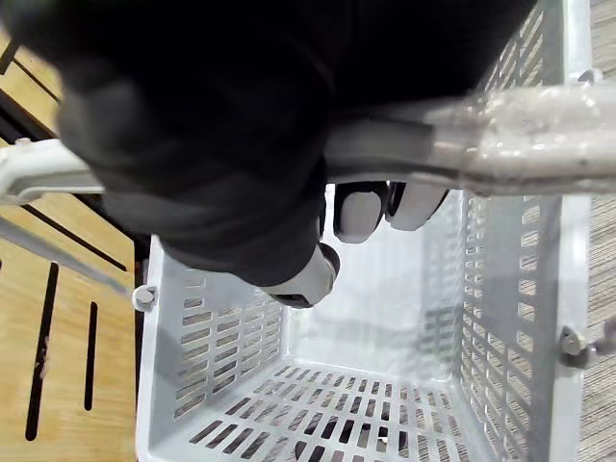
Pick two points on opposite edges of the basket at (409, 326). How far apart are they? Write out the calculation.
Real size ≈ 25.6 cm
Edge pixels: (144, 326), (583, 326)
Apparent size = 583 - 144 = 439 px
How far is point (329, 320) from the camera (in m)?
0.364
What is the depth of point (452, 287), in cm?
32.3
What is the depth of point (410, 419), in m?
0.253
